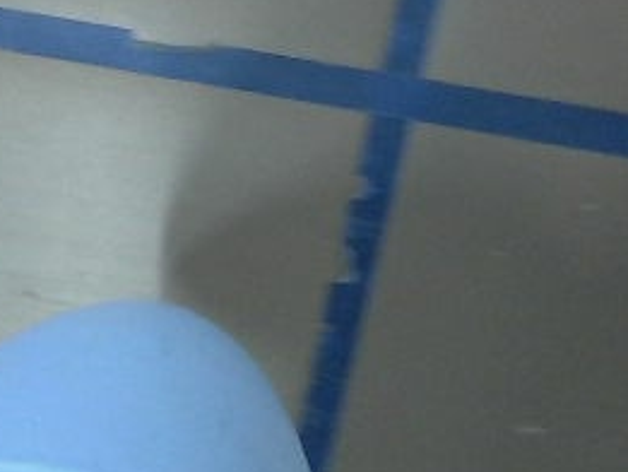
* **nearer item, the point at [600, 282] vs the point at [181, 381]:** the point at [181, 381]
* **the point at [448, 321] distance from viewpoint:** 275 millimeters
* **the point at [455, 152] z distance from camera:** 267 millimeters
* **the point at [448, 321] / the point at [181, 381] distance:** 117 millimeters
